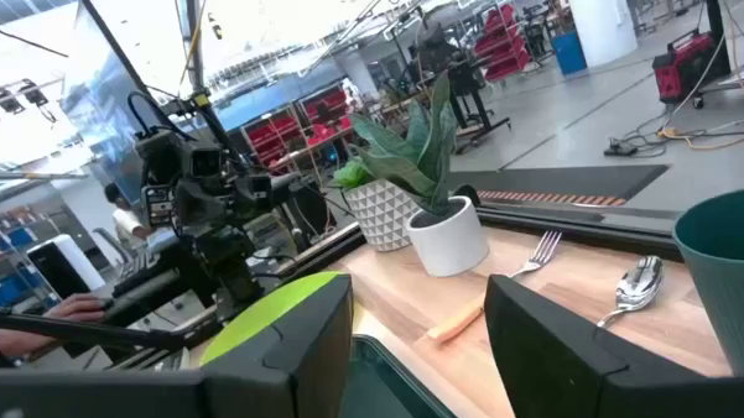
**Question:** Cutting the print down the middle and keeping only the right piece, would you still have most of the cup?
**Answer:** yes

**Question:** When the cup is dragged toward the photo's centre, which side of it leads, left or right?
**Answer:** left

